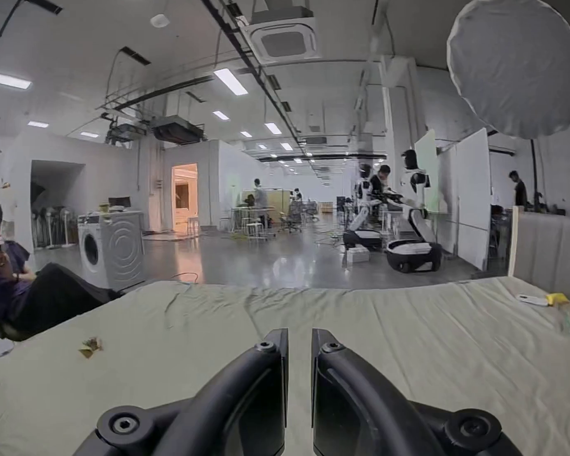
### Estimate the camera's range to the spot at (134, 398). (in cm) Just the number.
35.1

### From the viewpoint of this shot, is the spot at (319, 229) under 1000 cm away?
yes

### What's the depth to the spot at (310, 388)? (in cm) Just the number.
42.4

### What's the 3D distance the spot at (300, 391) to the spot at (170, 373)? (in cm) Just the number.
31.4

### Is the spot at (300, 391) nearer to the point the photo was taken from than the spot at (314, 66)?
yes

### Depth estimate for the spot at (248, 152), please. (in cm) Just the number.
806.6

### Say the depth of the spot at (170, 373). (in cm) Just the number.
45.8

